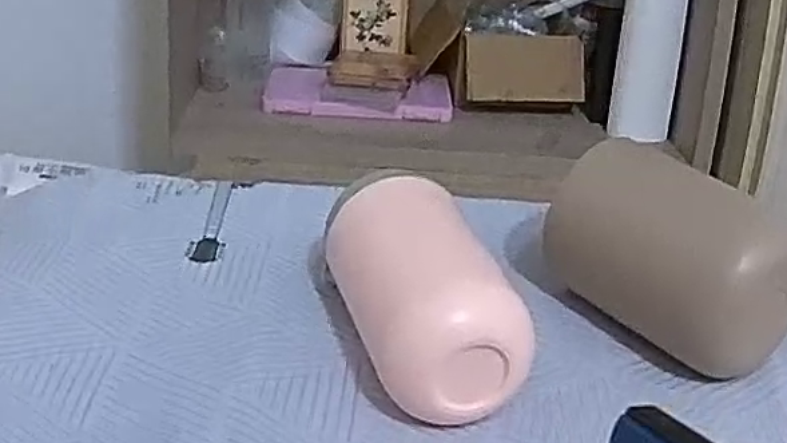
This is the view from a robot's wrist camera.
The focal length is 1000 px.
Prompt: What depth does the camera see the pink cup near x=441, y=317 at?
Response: 13.3 in

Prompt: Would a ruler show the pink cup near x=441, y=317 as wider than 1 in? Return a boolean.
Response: true

